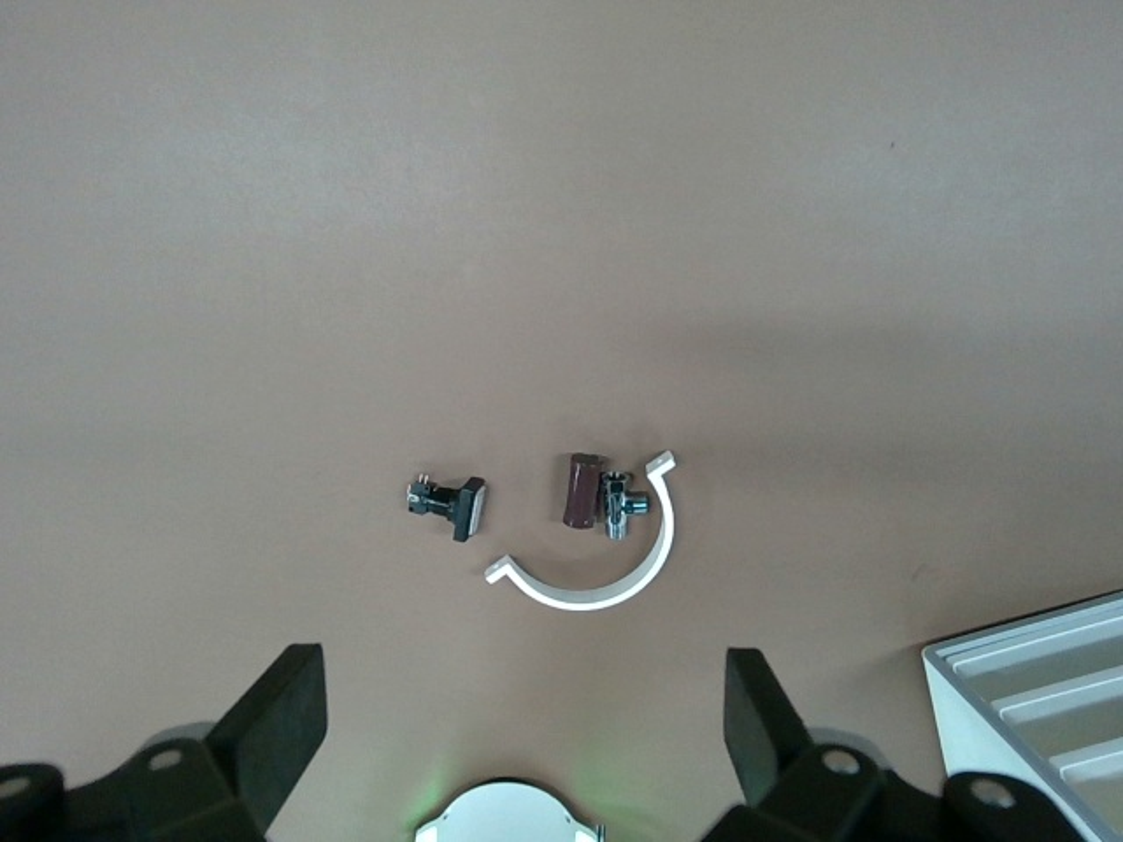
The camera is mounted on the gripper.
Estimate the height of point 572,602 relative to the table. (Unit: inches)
0.6 in

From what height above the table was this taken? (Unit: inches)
22.4 in

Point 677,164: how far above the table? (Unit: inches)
0.0 in

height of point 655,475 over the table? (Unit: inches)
0.7 in

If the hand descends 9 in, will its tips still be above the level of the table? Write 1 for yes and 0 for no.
1

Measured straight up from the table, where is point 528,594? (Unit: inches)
0.7 in

